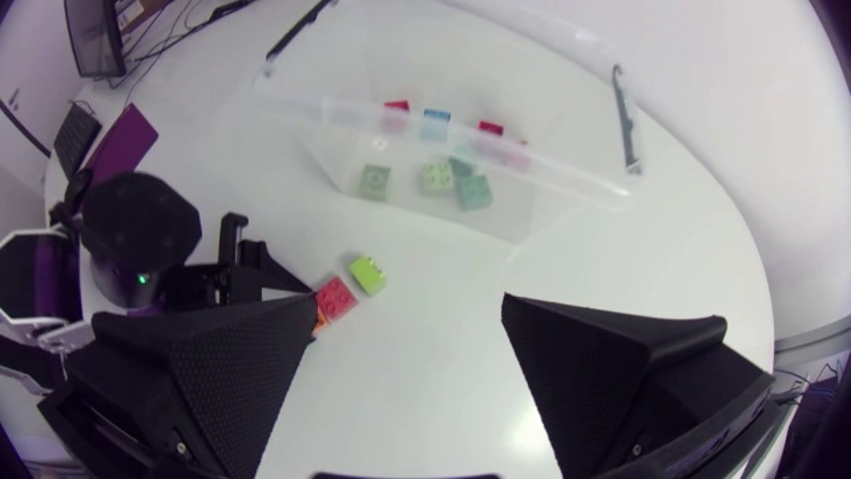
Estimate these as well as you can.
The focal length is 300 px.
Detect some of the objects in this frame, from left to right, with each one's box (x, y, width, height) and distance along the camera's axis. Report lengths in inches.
1. clear plastic box: [254, 0, 391, 242]; 13.7 in
2. red toy block: [316, 277, 42, 44]; 11.0 in
3. lime green toy block: [348, 257, 38, 38]; 10.9 in
4. teal toy block: [358, 165, 33, 37]; 11.3 in
5. teal toy block: [422, 164, 33, 32]; 9.2 in
6. teal toy block: [448, 157, 27, 21]; 8.1 in
7. teal toy block: [456, 176, 36, 34]; 9.3 in

